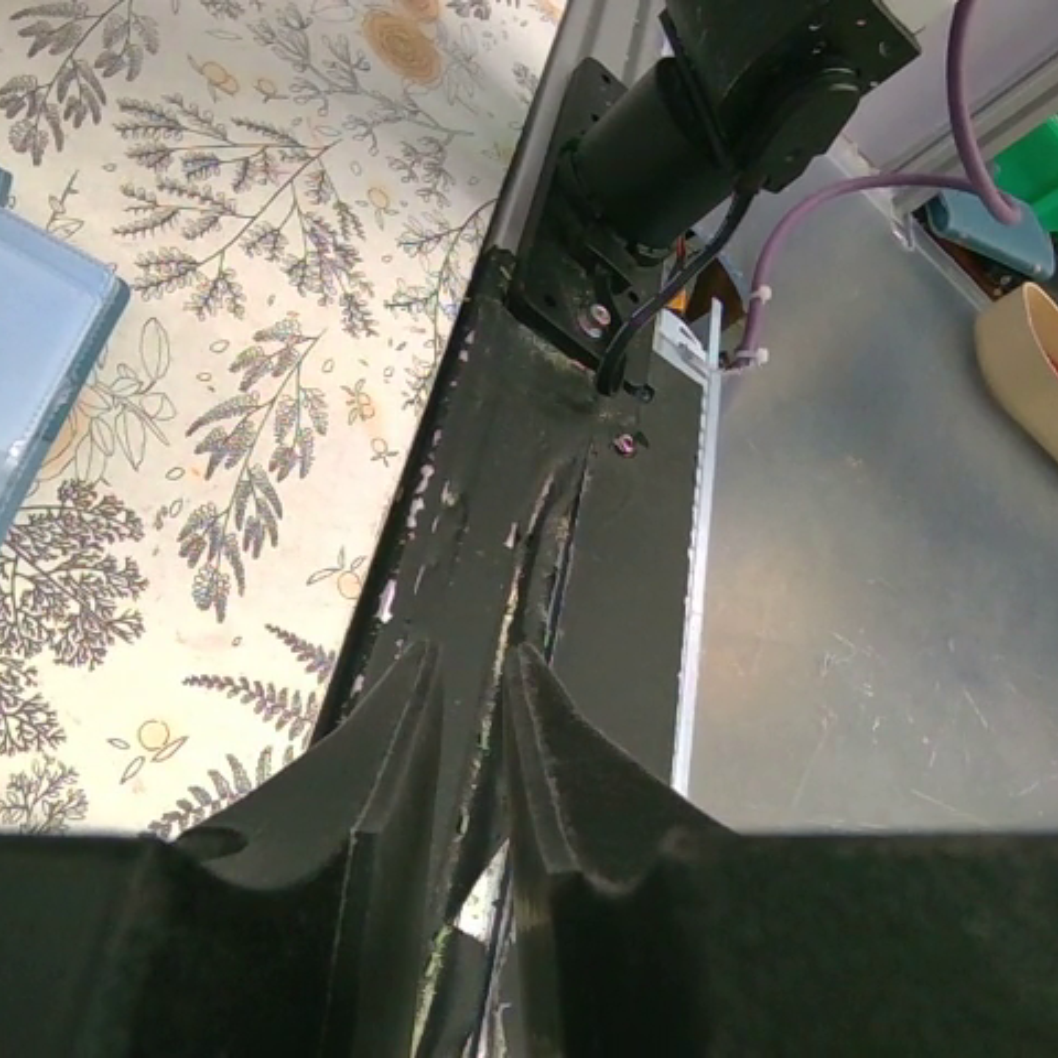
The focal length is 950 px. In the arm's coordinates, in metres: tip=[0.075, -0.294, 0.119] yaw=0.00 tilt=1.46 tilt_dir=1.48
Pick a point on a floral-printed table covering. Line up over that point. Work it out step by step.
Floral-printed table covering: at (258, 144)
Where the gripper would land: (208, 814)
Gap right in the image ~ -0.022 m, ignoring height (the point only appears right of the landing spot because of the viewpoint)
Gap up in the image ~ 0.226 m
Image right, in the arm's axes = (cos(yaw), sin(yaw)) = (cos(0.00), sin(0.00)) = (1.000, 0.000)
Image up, in the arm's axes = (-sin(yaw), cos(yaw)) = (0.000, 1.000)
Move = gap right * image right + gap up * image up = -0.022 * (1.000, 0.000) + 0.226 * (0.000, 1.000) = (-0.022, 0.226) m
Target = tip + move = (0.075, -0.294) + (-0.022, 0.226) = (0.053, -0.068) m
Distance to move = sqrt((-0.022)**2 + 0.226**2) = 0.227 m
Lined up before the move (within 0.02 m)? 0.227 >= 0.02, so no
